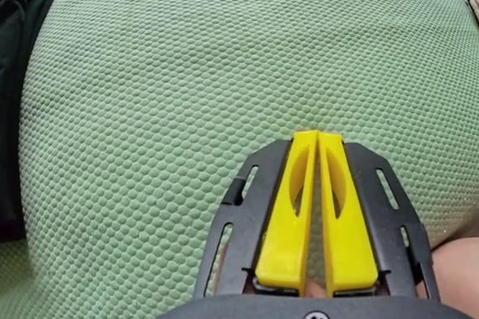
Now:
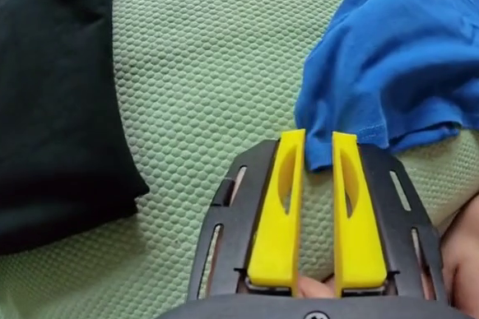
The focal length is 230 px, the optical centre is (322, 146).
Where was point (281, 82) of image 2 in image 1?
[138, 120]
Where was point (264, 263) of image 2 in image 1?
moved
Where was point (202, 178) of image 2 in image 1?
[65, 217]
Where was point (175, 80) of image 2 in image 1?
[58, 121]
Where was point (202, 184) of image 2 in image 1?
[64, 223]
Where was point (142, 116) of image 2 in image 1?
[35, 153]
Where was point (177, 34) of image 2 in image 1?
[68, 76]
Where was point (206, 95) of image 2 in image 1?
[74, 136]
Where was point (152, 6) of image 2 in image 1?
[58, 49]
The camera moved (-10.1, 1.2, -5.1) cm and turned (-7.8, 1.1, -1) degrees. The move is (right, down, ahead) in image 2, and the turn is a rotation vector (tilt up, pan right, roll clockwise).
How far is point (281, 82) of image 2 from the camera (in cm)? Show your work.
Same point in image 1: (138, 120)
Lens distortion: too large to triangulate
Depth by eye ≈ 17.7 cm
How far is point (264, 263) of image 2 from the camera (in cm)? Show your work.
Same point in image 1: it moved, so can't triangulate
Depth by eye ≈ 6.5 cm
